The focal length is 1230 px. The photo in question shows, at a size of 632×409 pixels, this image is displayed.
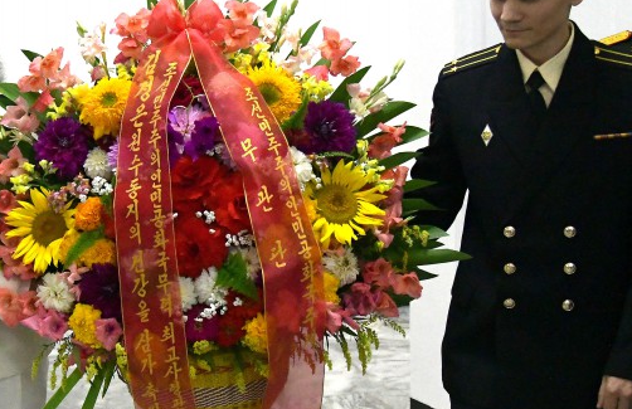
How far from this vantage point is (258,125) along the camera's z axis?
69.6 inches

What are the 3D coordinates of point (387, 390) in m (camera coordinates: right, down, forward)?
(0.35, 0.92, 6.04)

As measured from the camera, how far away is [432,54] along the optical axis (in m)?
4.96

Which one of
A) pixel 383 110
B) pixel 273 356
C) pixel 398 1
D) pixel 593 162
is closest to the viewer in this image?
pixel 273 356

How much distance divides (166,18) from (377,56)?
7.12 m

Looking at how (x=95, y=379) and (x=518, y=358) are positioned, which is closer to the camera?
(x=95, y=379)

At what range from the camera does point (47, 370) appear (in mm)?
3005

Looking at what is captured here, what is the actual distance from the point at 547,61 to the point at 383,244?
2.52ft

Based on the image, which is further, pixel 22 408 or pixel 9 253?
pixel 22 408

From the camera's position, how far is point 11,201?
2.09m

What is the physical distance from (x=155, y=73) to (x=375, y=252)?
443 mm

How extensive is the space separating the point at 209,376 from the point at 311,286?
199mm

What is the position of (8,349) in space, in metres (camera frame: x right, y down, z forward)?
(-0.68, 0.32, 2.71)

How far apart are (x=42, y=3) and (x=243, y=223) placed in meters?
6.47

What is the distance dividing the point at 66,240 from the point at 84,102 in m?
0.21

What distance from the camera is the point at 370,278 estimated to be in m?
1.90

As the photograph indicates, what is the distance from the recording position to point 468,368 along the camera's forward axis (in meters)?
2.50

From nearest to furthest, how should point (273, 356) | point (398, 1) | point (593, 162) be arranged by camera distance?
point (273, 356) → point (593, 162) → point (398, 1)

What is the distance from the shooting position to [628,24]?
4.30 meters

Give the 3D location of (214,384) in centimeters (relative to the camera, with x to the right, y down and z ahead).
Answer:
(-15, 26, 178)

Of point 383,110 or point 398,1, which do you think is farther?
point 398,1

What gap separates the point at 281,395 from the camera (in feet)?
6.03

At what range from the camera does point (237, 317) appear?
5.76ft
